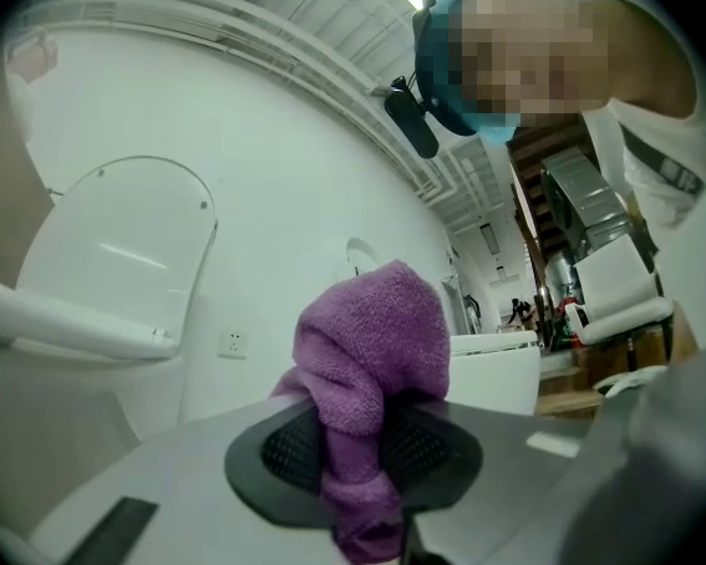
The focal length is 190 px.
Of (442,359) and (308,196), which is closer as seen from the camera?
(442,359)

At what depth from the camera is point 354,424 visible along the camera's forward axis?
71 mm

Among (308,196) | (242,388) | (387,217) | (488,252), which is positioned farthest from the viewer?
(488,252)

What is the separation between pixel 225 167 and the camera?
0.660 meters

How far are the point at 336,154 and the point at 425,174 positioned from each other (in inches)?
59.28

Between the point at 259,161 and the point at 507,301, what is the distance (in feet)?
19.351

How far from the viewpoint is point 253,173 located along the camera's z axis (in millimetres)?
753

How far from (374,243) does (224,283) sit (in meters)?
0.935

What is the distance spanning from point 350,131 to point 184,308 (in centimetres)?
223.3

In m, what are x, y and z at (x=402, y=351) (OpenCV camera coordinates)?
(0.022, 0.029, 0.076)

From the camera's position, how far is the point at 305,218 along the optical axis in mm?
884

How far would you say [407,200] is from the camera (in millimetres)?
2093

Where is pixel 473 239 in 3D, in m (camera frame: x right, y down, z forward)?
(2.420, -0.884, 3.426)

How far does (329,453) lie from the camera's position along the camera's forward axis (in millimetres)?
76

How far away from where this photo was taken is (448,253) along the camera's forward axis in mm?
2614

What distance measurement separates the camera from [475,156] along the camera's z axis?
1988 millimetres

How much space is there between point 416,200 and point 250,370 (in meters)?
2.566

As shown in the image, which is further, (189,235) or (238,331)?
(238,331)

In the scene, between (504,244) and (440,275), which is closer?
(440,275)

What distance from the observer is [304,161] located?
3.412 ft

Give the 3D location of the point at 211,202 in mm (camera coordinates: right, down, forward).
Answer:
(-326, -194, 357)

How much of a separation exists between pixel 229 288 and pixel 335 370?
61.2cm

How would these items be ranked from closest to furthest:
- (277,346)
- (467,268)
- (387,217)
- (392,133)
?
(277,346) < (387,217) < (392,133) < (467,268)
